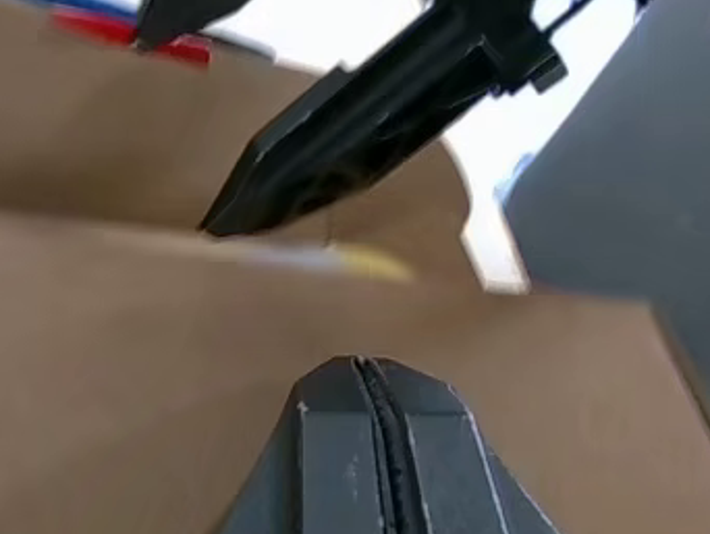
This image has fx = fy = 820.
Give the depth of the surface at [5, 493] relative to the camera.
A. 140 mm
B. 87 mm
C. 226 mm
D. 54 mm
B
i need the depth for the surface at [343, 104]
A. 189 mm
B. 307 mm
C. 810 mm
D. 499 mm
A
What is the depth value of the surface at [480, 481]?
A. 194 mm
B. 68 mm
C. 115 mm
B
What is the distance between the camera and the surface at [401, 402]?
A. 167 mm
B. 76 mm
B
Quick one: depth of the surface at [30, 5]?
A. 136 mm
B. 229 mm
B
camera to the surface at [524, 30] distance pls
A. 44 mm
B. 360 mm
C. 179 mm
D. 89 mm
C
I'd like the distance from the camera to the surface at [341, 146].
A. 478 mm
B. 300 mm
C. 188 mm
C
